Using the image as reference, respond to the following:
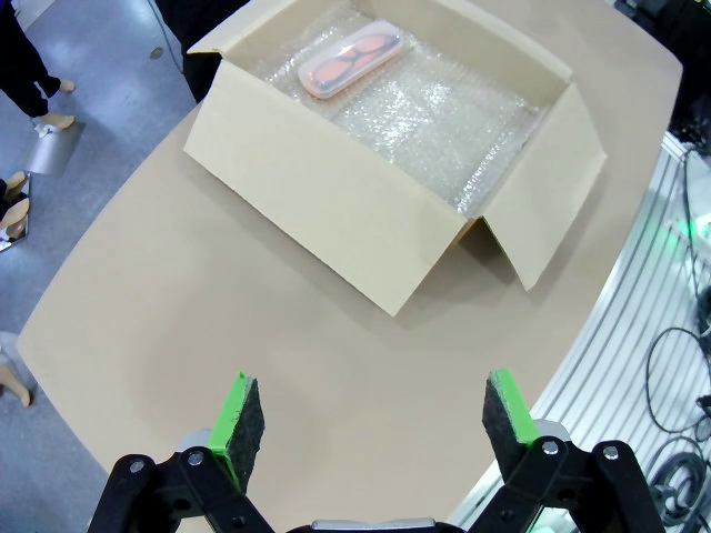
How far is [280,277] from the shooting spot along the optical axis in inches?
18.17

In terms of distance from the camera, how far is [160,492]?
8.3 cm

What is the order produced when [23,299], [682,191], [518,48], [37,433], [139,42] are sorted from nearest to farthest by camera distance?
[518,48] < [682,191] < [37,433] < [23,299] < [139,42]

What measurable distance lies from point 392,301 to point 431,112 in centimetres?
26.2

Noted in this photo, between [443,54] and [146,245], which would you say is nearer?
[146,245]

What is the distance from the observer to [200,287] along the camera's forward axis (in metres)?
0.458

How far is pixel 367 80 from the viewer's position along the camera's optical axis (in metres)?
0.507

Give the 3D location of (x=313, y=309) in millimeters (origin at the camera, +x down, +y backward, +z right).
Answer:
(41, -453, -46)

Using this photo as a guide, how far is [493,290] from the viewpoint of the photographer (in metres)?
0.460

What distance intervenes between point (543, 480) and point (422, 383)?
0.365 m

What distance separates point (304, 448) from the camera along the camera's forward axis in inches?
16.43

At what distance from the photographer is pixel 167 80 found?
150.9 centimetres

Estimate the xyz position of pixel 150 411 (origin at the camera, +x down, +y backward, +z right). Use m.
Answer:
(0.167, -0.422, -0.246)

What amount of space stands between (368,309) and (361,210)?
116 mm

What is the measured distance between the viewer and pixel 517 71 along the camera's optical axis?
46.8 centimetres

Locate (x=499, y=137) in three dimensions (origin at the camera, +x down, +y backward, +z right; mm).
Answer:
(-180, -491, 192)

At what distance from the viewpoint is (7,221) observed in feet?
4.324

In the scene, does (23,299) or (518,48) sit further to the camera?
(23,299)

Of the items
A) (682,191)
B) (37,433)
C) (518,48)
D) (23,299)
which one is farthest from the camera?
(23,299)

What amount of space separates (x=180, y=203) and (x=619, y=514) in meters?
0.526

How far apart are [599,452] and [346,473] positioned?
14.95 inches

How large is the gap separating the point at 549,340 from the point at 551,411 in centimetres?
19.0

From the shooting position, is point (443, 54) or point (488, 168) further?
point (443, 54)
